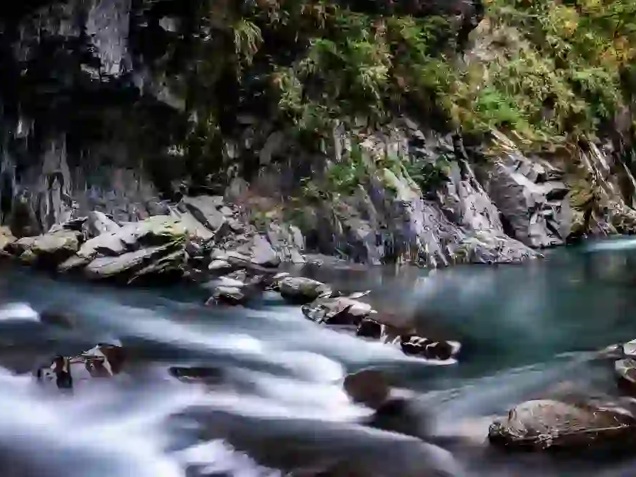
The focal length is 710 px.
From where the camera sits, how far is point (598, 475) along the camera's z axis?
15.3ft

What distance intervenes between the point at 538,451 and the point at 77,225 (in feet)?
39.1

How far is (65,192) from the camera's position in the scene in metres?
15.9

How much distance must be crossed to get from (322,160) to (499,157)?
6.08 m

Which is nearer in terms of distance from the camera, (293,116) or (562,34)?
(293,116)

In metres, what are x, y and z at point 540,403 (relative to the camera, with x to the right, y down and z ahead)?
(1.74, 1.29, 5.50)

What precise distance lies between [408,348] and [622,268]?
867cm

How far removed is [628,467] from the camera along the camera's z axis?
15.8 ft

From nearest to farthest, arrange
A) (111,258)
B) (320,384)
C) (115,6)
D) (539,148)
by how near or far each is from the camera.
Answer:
(320,384) < (111,258) < (115,6) < (539,148)

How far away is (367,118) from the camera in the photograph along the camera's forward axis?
18870 mm

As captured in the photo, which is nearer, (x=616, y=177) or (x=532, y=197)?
(x=532, y=197)

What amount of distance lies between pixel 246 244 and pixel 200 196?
2.30 m

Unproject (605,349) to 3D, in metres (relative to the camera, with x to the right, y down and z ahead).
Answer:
(3.25, 1.25, 7.91)

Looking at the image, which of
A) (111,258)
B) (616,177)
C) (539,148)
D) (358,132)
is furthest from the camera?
(616,177)

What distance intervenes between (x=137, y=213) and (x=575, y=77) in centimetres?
1887

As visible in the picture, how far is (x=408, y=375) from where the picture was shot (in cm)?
717

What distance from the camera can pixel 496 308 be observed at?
421 inches

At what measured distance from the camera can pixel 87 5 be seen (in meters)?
15.0

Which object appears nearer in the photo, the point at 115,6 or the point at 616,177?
the point at 115,6

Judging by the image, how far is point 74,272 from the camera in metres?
12.8

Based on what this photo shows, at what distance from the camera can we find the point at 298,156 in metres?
17.8

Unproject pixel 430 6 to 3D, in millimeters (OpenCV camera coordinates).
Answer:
(3469, -7112, 21666)

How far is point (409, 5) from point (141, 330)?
51.6ft
